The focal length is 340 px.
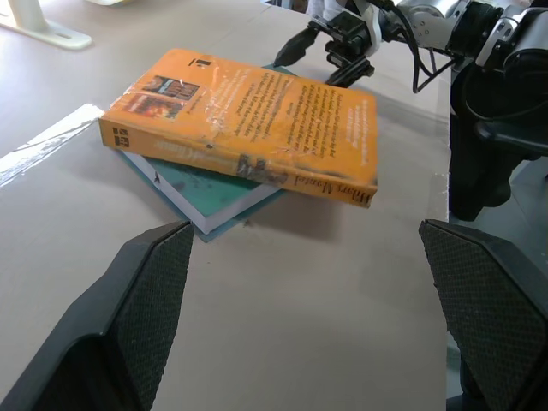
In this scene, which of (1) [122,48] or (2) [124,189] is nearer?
(2) [124,189]

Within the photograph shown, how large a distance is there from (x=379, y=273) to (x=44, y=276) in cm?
24.7

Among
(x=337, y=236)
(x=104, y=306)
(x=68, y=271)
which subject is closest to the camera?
(x=104, y=306)

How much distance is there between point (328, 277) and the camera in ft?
0.873

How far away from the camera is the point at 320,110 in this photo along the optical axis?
1.072 feet

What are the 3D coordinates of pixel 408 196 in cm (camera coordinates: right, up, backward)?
(14.1, 1.1, -35.5)

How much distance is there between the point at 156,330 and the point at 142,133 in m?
0.229

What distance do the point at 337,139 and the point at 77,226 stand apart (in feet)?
0.737

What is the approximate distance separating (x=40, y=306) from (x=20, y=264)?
39 millimetres

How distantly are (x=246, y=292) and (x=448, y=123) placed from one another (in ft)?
1.285

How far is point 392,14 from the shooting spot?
40.1 centimetres

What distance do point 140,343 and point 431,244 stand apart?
3.13 inches

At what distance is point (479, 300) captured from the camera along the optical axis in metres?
0.073

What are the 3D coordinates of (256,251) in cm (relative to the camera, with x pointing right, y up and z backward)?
(-1.4, -3.5, -27.0)

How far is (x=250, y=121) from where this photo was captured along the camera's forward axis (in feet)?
0.975

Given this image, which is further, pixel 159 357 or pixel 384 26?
pixel 384 26

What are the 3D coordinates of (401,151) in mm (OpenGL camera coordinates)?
(154, 68, -409)

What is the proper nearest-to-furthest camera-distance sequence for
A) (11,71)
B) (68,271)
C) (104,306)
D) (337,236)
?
(104,306), (68,271), (337,236), (11,71)

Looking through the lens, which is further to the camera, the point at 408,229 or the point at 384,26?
the point at 384,26

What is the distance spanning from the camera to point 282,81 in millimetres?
351

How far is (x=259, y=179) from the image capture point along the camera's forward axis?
0.276 metres

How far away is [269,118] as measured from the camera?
1.001ft

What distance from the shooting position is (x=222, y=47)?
51.2 centimetres
